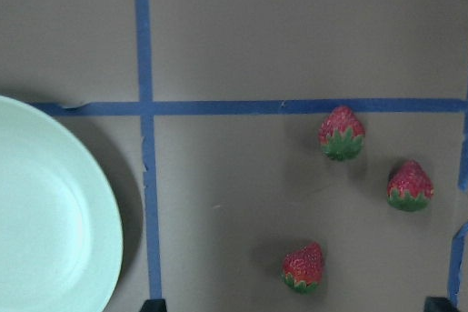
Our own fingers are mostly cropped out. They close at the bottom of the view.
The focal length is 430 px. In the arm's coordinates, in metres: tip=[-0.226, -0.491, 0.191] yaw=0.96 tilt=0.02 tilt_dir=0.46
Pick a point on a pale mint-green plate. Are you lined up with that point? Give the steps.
Pale mint-green plate: at (44, 240)
Where the gripper would land: (279, 211)
Gap right in the picture ≈ -0.176 m
Gap up in the picture ≈ -0.018 m
Picture right, in the arm's axes = (cos(yaw), sin(yaw)) = (cos(0.96), sin(0.96)) = (0.574, 0.819)
Picture up, in the arm's axes = (-sin(yaw), cos(yaw)) = (-0.819, 0.574)
Move = gap right * picture right + gap up * picture up = -0.176 * (0.574, 0.819) + (-0.018) * (-0.819, 0.574) = (-0.086, -0.154) m
New position = tip + move = (-0.226, -0.491) + (-0.086, -0.154) = (-0.312, -0.645) m
Distance to move = sqrt((-0.086)^2 + (-0.154)^2) = 0.176 m
Lined up (within 0.02 m)? 0.176 >= 0.02, so no
